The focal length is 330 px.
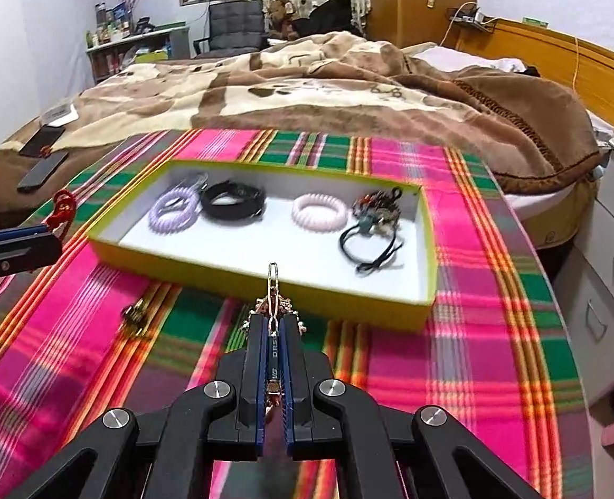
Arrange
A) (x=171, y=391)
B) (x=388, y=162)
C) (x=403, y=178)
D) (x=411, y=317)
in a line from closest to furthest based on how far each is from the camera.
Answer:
(x=171, y=391) < (x=411, y=317) < (x=403, y=178) < (x=388, y=162)

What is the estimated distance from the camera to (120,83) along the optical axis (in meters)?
1.030

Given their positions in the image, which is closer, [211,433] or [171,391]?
[211,433]

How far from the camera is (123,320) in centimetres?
20.6

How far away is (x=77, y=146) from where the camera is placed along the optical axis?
2.054ft

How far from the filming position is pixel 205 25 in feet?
6.931

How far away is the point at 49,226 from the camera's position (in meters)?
0.152

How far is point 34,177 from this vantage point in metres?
0.511

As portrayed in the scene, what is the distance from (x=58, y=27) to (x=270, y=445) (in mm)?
2593

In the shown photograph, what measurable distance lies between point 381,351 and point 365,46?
141.7 cm

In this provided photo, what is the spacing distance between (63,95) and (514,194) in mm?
2489

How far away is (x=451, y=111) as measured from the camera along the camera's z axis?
0.820 meters

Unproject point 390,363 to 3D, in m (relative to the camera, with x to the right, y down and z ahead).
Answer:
(0.055, 0.074, 0.198)

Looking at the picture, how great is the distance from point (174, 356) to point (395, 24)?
2.175 meters

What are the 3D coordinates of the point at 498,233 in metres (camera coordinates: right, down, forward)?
(0.206, -0.016, 0.304)

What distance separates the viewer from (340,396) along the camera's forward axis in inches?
2.94

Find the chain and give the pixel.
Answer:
(273, 280)

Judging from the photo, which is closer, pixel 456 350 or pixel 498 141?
pixel 456 350
